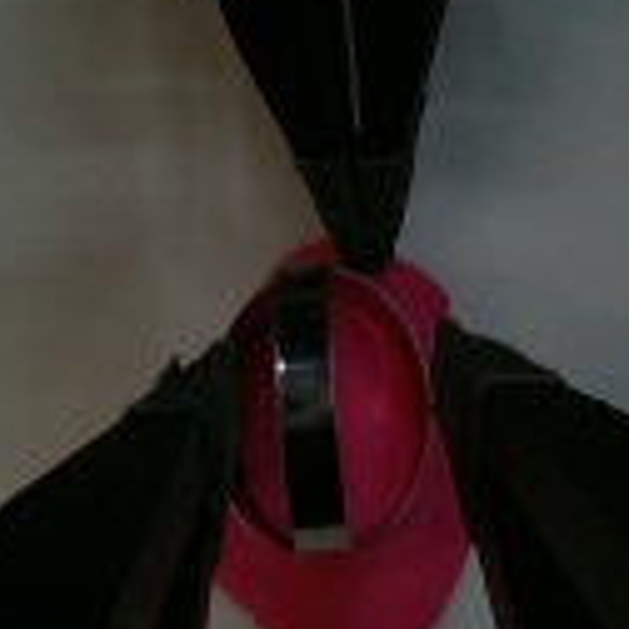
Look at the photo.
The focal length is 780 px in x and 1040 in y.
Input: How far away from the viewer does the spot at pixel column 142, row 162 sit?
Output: 23.5 cm
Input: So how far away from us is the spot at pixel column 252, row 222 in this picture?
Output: 23.0 cm
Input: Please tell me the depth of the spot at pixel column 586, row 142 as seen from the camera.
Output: 22.7 cm
